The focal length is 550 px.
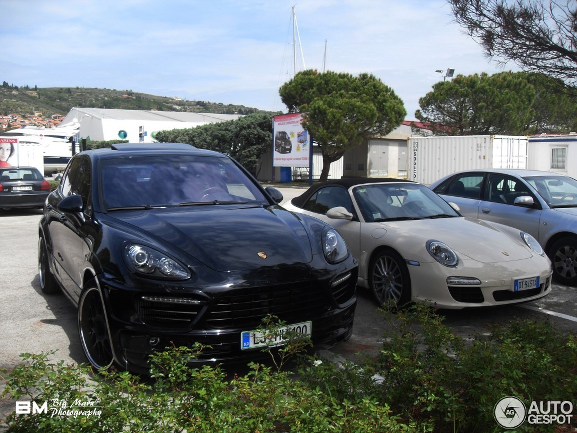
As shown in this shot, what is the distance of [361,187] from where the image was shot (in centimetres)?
676

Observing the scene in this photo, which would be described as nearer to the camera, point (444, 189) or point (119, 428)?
point (119, 428)

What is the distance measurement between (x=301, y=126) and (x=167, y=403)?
30832 mm

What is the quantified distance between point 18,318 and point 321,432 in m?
4.22

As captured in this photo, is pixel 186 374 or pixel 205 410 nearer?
pixel 205 410

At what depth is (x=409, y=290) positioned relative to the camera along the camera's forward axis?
5465 mm

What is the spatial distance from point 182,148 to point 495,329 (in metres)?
3.56

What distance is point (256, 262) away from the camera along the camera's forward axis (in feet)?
12.2

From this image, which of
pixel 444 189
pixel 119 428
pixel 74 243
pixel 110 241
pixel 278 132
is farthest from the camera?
pixel 278 132

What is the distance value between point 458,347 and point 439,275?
198 cm

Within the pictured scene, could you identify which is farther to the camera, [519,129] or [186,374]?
[519,129]

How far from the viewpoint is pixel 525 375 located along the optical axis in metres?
2.96

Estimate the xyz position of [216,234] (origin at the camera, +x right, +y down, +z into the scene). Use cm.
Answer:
(-53, 13, 399)

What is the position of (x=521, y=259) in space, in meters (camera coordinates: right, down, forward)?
(2.34, 0.44, 5.50)

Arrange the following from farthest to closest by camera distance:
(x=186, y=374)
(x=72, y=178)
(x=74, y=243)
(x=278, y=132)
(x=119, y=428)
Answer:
(x=278, y=132), (x=72, y=178), (x=74, y=243), (x=186, y=374), (x=119, y=428)

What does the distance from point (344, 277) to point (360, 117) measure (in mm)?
28401

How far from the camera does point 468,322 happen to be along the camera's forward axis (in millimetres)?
5438

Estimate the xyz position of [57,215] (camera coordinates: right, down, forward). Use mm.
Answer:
(-2376, -9, 5621)

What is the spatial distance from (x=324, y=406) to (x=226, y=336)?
1071 mm

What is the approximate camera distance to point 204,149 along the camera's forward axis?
224 inches

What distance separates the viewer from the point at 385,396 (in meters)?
3.08

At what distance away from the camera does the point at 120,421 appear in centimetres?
242

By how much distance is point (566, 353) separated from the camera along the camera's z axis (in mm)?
3367
